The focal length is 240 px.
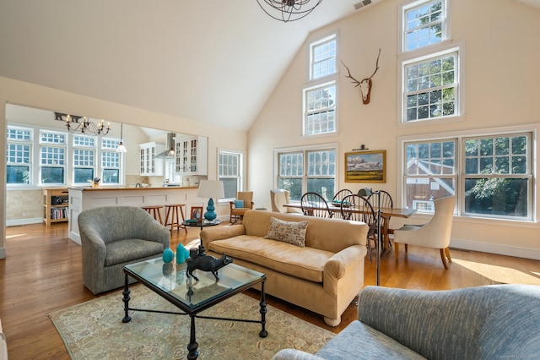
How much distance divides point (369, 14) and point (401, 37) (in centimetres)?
92

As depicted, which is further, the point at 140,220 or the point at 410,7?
the point at 410,7

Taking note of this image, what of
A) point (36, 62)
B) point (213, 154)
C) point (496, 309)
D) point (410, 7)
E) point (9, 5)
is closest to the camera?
point (496, 309)

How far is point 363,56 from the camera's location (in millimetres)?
5227

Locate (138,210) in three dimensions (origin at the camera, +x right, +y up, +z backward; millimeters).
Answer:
(-1843, -421, -3348)

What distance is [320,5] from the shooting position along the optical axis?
5.07 metres

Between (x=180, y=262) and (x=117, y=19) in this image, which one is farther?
(x=117, y=19)

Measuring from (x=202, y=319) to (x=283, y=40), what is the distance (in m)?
5.85

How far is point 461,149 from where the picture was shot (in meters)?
4.27

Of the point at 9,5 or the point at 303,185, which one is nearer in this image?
the point at 9,5

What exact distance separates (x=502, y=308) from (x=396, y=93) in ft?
15.7

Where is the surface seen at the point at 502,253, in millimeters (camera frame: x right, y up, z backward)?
(3810, -1210, -3906)

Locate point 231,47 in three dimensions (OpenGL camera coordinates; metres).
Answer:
(-0.82, 2.82, -5.09)

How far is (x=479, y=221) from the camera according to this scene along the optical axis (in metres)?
4.09

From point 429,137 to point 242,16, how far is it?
4281 mm

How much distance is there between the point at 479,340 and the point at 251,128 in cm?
700

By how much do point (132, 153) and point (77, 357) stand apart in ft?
27.9

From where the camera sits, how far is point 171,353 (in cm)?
170

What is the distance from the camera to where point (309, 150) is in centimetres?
621

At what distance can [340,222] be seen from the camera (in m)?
2.71

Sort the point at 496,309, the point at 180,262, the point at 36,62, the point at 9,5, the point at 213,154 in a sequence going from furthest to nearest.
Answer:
the point at 213,154
the point at 36,62
the point at 9,5
the point at 180,262
the point at 496,309

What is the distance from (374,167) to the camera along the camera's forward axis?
5.07 metres

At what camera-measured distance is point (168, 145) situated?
25.8ft
